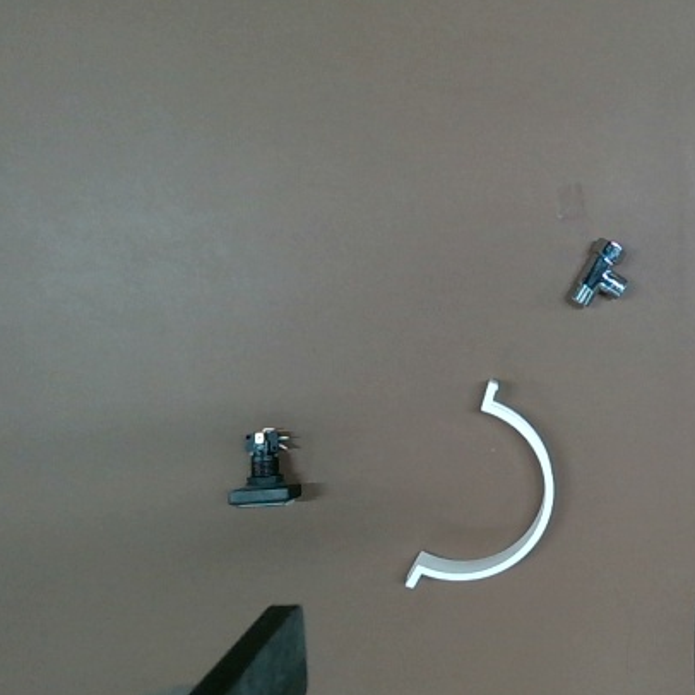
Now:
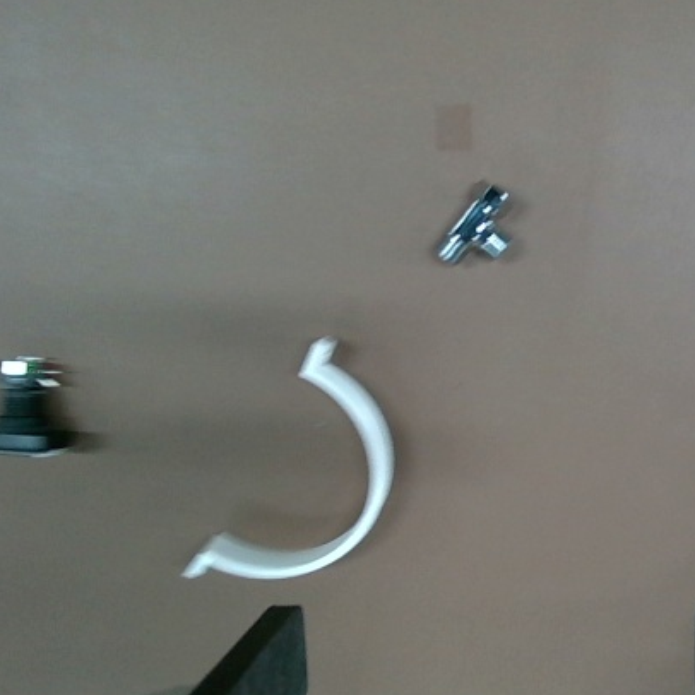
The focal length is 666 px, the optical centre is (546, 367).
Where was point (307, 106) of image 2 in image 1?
[458, 204]
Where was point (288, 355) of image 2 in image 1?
[461, 398]
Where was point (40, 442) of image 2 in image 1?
[282, 494]
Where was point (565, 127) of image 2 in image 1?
[655, 188]
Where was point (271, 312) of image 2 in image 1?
[446, 366]
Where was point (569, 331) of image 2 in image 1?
[680, 345]
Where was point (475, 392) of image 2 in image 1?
[612, 405]
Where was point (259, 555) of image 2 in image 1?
[458, 563]
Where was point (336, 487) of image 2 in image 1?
[511, 499]
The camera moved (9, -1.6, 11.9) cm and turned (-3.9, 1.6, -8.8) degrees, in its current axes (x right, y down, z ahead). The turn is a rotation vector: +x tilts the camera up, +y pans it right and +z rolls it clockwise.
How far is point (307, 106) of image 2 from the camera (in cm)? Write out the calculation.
In image 1: (458, 204)
Lens distortion: small
Without the rotation = (458, 204) rotated by (3.9, -1.6, 8.8) degrees = (467, 141)
Shift in x = 467 - 307 = 160 px
Pixels from centre = 467 - 546 = -79 px
Depth = (focal length * move right - pixels from centre * move ahead) / shift = (666 * 9 - (-79) * 11.9) / 160 = (5994 - (-940.1)) / 160 = 6934.1 / 160 = 43.3 cm
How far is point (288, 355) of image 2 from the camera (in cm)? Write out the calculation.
In image 1: (461, 398)
Lens distortion: small
Without the rotation = (461, 398) rotated by (3.9, -1.6, 8.8) degrees = (442, 338)
Shift in x = 442 - 288 = 154 px
Pixels from centre = 442 - 546 = -104 px
Depth = (focal length * move right - pixels from centre * move ahead) / shift = (666 * 9 - (-104) * 11.9) / 154 = (5994 - (-1237.6)) / 154 = 7231.6 / 154 = 47.0 cm
